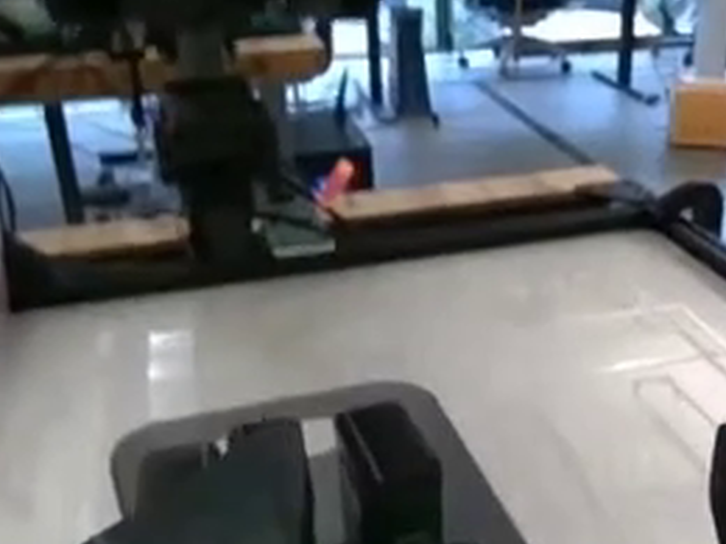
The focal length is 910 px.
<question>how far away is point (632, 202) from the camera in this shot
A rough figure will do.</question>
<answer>About 0.81 m</answer>
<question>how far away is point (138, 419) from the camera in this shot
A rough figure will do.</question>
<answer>About 0.55 m</answer>
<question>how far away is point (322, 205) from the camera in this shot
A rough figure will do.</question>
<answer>About 0.79 m</answer>
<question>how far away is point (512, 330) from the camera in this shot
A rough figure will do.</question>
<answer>About 0.63 m</answer>
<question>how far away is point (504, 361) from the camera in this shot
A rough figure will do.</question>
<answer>About 0.59 m</answer>
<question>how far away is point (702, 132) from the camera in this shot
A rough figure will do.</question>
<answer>About 3.90 m</answer>
